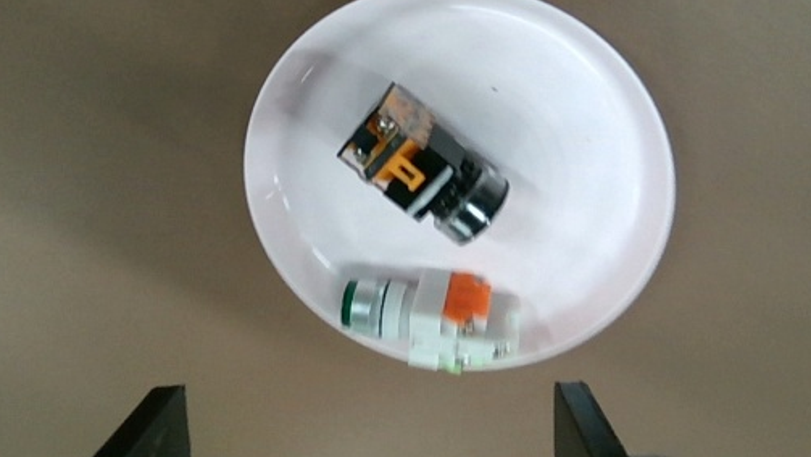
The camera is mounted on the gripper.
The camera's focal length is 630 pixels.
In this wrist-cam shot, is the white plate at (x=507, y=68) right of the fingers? Yes
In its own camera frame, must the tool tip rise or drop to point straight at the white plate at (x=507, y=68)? Up
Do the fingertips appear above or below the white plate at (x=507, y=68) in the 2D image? Below
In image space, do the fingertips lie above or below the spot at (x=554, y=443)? Above
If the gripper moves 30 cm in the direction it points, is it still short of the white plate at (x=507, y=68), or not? No
